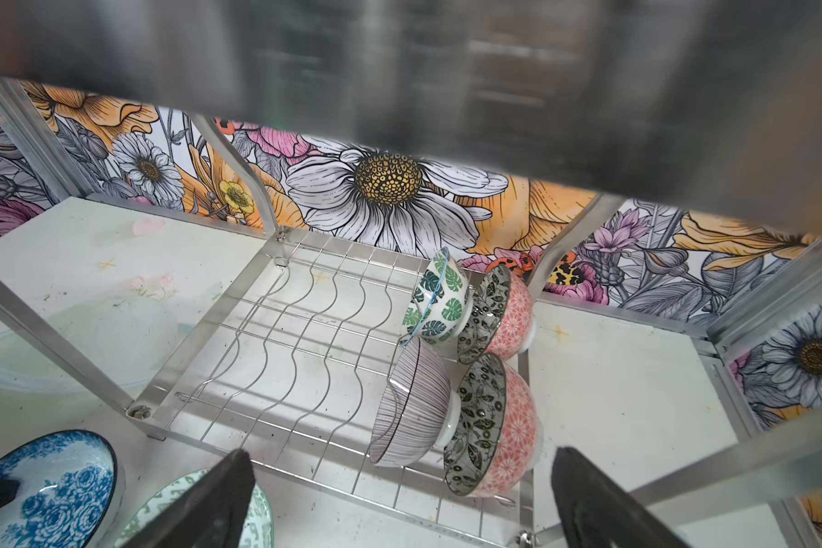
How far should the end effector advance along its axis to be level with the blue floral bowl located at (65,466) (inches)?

Approximately 4.8 in

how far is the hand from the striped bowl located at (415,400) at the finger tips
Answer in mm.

Approximately 149 mm

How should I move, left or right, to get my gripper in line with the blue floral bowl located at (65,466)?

Left

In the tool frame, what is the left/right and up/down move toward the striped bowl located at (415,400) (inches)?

Right: 0.5 in, then down: 3.6 in

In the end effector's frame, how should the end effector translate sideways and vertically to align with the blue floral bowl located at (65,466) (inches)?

Left: 11.9 in, then down: 6.6 in

